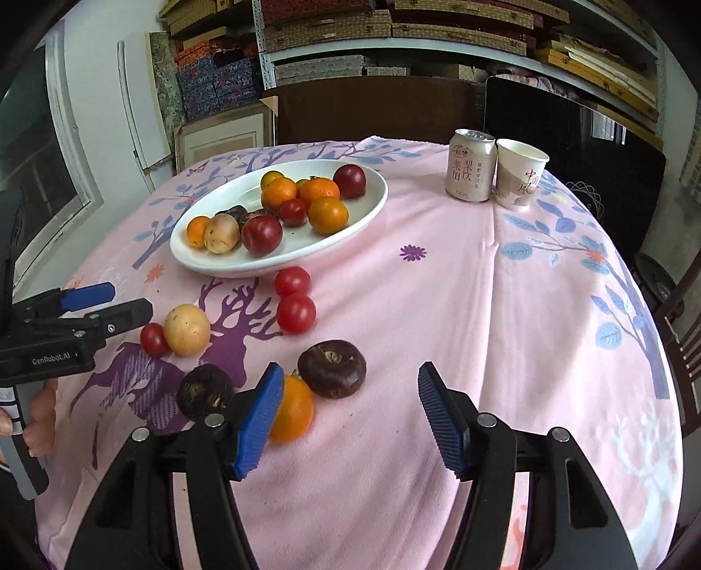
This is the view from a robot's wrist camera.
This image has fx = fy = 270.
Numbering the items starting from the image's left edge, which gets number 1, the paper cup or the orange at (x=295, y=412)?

the orange

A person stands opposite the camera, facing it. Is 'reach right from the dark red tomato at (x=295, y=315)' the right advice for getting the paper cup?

no

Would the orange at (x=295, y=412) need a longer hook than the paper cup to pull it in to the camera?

no

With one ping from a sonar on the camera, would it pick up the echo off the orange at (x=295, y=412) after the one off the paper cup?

no

